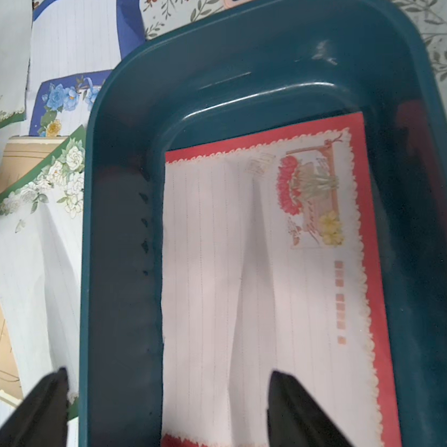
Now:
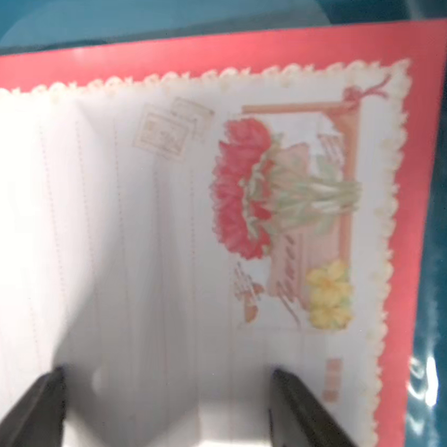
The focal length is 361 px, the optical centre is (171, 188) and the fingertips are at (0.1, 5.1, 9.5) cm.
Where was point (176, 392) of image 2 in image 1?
[262, 280]
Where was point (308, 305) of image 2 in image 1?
[322, 233]
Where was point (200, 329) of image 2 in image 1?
[274, 250]
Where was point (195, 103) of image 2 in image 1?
[268, 154]
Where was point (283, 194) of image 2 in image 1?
[304, 183]
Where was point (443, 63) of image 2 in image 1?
[363, 126]
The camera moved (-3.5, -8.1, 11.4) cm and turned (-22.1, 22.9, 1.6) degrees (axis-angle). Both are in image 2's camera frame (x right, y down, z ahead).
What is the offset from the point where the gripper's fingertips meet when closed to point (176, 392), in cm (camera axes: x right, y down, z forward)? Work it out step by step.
In image 1: (262, 280)
Lens distortion: small
Without the rotation = (262, 280) rotated by (22.1, -22.9, -1.6) degrees = (114, 136)
Shift in y = 136 - 392 = -256 px
Pixels from centre = 136 - 188 = -52 px
Depth = (focal length * move down - pixels from centre * move ahead) / shift = (361 * (-8.1) - (-52) * 11.4) / (-256) = (-2924.1 - (-592.8)) / (-256) = -2331.3 / (-256) = 9.1 cm
Right of the camera ~ 0.1 cm
Down from the camera ~ 4.8 cm
From the fingertips = (right, down, depth) - fingertips = (0.1, 4.8, 9.1) - (0.1, 5.1, 9.5) = (0.0, -0.3, -0.4) cm
Between the fingers? yes
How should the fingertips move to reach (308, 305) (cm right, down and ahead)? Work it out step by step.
In image 1: (322, 233)
Lens distortion: small
Without the rotation = (322, 233) rotated by (22.1, -22.9, -1.6) degrees = (169, 89)
Shift in y = 89 - 305 = -216 px
Pixels from centre = 89 - 188 = -99 px
Depth = (focal length * move down - pixels from centre * move ahead) / shift = (361 * (-8.1) - (-99) * 11.4) / (-216) = (-2924.1 - (-1128.6)) / (-216) = -1795.5 / (-216) = 8.3 cm
Right of the camera ~ 3.2 cm
Down from the camera ~ 2.5 cm
From the fingertips = (right, down, depth) - fingertips = (3.2, 2.5, 8.3) - (0.1, 5.1, 9.5) = (3.1, -2.6, -1.2) cm
Between the fingers? no
